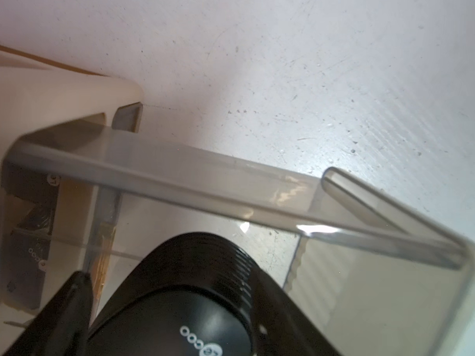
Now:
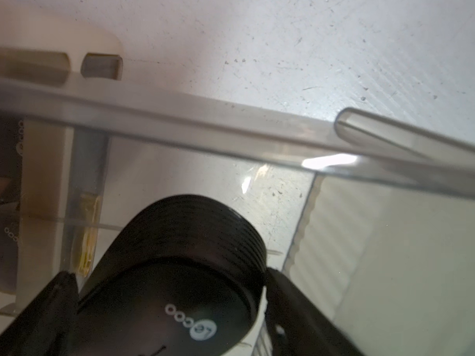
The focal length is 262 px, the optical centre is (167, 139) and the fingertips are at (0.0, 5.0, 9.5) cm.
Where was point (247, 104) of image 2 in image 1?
[247, 155]
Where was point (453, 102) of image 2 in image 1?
[436, 159]
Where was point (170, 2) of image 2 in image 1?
[183, 59]
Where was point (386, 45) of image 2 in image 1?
[373, 106]
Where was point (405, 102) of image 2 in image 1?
[392, 156]
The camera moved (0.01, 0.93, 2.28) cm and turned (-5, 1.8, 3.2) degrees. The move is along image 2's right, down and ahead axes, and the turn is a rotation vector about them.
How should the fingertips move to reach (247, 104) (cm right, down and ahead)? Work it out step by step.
In image 1: (247, 155)
Lens distortion: small, but non-square pixels can throw off triangulation
Depth by eye: about 18.5 cm
Right of the camera: about 5.7 cm
Down from the camera: about -2.3 cm
Offset = (right, down, depth) - fingertips = (5.7, -2.3, 18.5) - (0.0, 5.0, 9.5) = (5.7, -7.3, 9.0) cm
Is that point where the fingertips would close? no
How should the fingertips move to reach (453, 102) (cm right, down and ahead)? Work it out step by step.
In image 1: (436, 159)
Lens distortion: small
With the camera's turn undone = (436, 159) rotated by (5, -1.8, -3.2) degrees = (420, 122)
Shift in x = 420 - 453 = -33 px
Pixels from centre = 420 - 167 = 253 px
Depth = (focal length * move right - pixels from centre * move ahead) / shift = (262 * 0.01 - 253 * 2.28) / (-33) = (2.62 - 576.84) / (-33) = -574.22 / (-33) = 17.4 cm
Right of the camera: about 19.1 cm
Down from the camera: about -2.3 cm
Offset = (right, down, depth) - fingertips = (19.1, -2.3, 17.4) - (0.0, 5.0, 9.5) = (19.1, -7.3, 7.9) cm
Is that point where the fingertips would close? no
